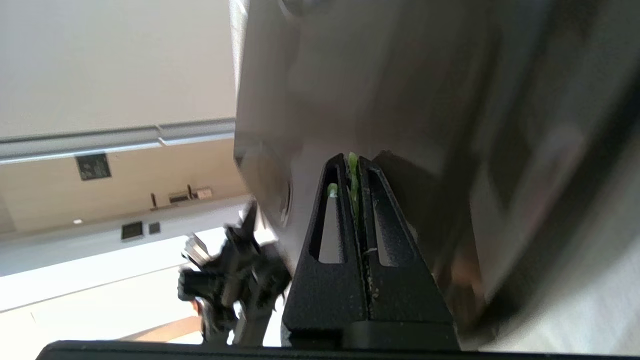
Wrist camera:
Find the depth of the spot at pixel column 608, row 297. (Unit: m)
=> Roughly 0.271 m.
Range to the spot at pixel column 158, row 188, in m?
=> That's 2.580 m.
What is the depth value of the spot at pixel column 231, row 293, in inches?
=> Maybe 23.6 in.
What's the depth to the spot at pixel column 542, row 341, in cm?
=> It's 32.6 cm away.
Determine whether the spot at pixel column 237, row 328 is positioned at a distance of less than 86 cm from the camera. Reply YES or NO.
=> YES.
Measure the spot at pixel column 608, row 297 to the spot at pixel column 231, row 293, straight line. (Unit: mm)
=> Approximately 535 mm.
